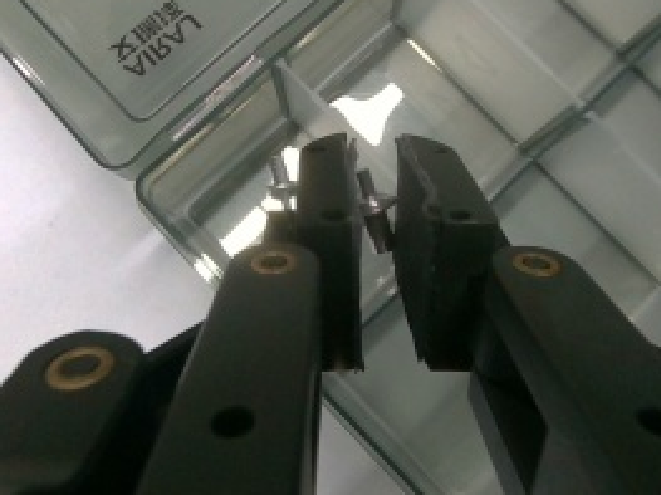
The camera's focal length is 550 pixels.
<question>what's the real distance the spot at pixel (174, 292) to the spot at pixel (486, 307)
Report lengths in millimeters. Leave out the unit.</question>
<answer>115</answer>
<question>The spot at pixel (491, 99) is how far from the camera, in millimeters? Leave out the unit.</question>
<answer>168</answer>
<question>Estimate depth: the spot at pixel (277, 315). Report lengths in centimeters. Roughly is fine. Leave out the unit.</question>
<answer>7</answer>
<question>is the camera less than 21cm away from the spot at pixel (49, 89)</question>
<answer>yes</answer>
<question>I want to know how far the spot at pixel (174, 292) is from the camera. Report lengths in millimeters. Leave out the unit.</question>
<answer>173</answer>
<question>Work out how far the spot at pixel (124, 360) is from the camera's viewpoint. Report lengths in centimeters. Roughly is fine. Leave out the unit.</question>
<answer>7</answer>
